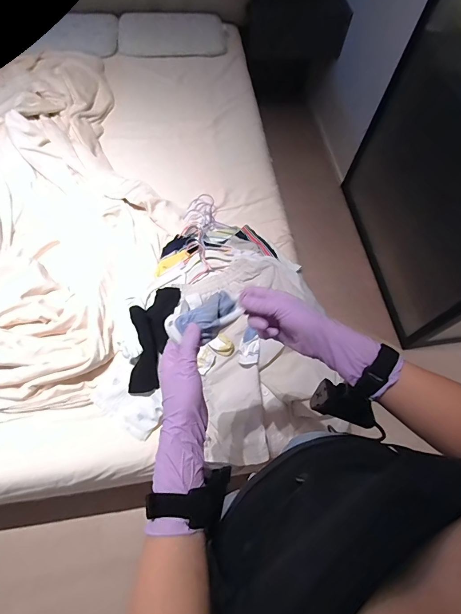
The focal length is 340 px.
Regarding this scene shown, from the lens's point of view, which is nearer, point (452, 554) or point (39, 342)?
point (452, 554)

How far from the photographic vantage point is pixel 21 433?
2.607ft

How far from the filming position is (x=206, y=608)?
0.290 meters

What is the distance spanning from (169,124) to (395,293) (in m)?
1.264

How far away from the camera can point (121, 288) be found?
0.905 meters

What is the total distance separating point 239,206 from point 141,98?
705 millimetres

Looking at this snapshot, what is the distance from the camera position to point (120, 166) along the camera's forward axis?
116.9 centimetres

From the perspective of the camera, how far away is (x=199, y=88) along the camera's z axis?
1363 mm

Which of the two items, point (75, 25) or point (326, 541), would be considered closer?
point (326, 541)

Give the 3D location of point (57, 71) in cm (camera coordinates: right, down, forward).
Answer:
(-66.4, -90.1, 128.5)

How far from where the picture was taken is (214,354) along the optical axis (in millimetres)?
805

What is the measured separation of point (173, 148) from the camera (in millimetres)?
1182

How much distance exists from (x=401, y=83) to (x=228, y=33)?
0.789m

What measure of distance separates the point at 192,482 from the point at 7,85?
164.5 centimetres

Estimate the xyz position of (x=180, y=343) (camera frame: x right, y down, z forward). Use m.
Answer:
(-0.058, 0.043, 0.394)

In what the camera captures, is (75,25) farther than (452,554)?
Yes

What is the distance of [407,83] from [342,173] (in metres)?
0.642

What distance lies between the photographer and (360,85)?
1519 mm

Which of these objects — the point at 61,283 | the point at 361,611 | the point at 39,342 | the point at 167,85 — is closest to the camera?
the point at 361,611

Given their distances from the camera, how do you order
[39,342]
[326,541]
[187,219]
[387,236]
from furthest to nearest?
[387,236] > [187,219] > [39,342] > [326,541]

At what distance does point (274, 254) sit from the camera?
999 millimetres

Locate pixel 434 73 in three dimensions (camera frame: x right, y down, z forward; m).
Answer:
(0.707, -0.812, 1.163)

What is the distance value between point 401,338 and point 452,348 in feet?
0.807
